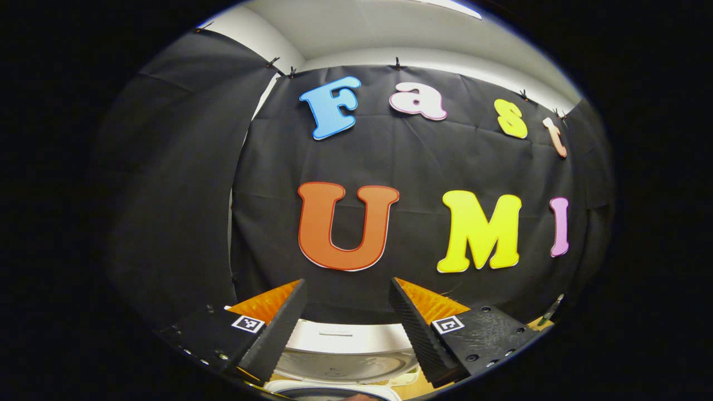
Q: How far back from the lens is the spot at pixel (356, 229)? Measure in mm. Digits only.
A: 565
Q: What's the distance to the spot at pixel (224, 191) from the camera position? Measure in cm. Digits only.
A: 53.6
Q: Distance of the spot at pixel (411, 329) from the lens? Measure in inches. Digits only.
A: 3.1
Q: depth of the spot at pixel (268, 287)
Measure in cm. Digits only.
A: 53.5
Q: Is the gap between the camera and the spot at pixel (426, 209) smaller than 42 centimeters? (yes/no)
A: No.
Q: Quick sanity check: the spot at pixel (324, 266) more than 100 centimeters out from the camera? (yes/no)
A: No.
